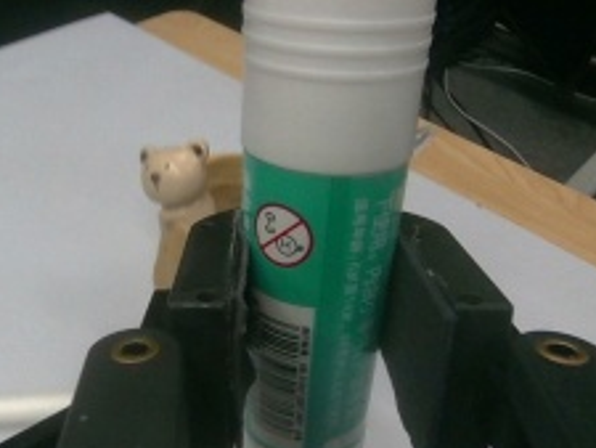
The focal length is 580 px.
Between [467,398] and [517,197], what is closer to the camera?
[467,398]

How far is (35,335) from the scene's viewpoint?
276mm

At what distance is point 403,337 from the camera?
3.44 inches

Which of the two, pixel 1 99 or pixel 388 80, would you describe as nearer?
pixel 388 80

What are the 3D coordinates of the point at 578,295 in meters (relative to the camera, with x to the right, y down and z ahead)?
(0.159, 0.041, 0.338)

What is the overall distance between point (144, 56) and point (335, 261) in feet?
1.503

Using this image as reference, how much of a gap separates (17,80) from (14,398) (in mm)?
300

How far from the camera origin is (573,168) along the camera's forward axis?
1565mm

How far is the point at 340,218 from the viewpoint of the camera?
81mm

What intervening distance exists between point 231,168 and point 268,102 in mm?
200

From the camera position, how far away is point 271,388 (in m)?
0.095

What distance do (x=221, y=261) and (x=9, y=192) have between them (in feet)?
1.040

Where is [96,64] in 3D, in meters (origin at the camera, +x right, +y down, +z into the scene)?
(-0.170, -0.134, 0.475)

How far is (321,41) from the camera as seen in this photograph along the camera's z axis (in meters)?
0.072

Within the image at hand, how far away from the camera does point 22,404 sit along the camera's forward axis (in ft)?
0.780

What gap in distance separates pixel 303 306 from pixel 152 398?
32mm

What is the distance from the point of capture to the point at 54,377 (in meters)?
0.260

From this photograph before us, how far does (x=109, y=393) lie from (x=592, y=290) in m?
0.339

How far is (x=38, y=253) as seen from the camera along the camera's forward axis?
315 millimetres

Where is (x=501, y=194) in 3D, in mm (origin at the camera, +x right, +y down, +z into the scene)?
(148, -21, 434)

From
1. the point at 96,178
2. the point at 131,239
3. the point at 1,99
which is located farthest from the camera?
the point at 1,99

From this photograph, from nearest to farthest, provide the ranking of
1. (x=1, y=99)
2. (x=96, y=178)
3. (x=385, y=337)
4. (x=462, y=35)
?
1. (x=385, y=337)
2. (x=96, y=178)
3. (x=1, y=99)
4. (x=462, y=35)

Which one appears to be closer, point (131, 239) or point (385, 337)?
point (385, 337)
